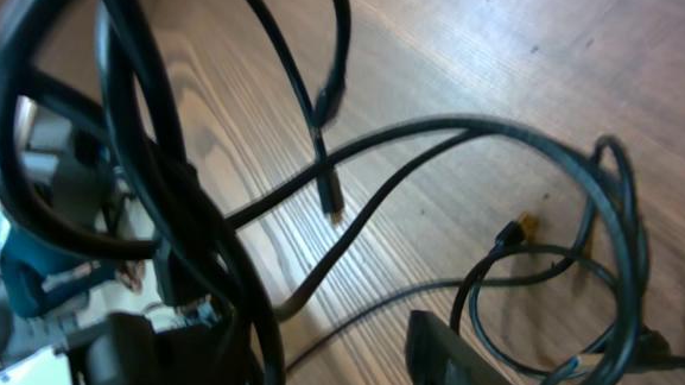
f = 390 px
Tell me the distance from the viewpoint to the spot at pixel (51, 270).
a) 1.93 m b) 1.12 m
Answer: a) 1.93 m
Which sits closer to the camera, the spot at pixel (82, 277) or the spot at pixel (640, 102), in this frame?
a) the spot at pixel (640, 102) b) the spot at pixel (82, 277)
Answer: a) the spot at pixel (640, 102)
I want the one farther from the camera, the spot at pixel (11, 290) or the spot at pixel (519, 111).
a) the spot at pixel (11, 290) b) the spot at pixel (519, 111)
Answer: a) the spot at pixel (11, 290)
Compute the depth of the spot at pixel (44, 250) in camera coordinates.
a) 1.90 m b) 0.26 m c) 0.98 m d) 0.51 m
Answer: a) 1.90 m
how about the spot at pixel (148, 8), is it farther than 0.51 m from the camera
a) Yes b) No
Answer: a) Yes
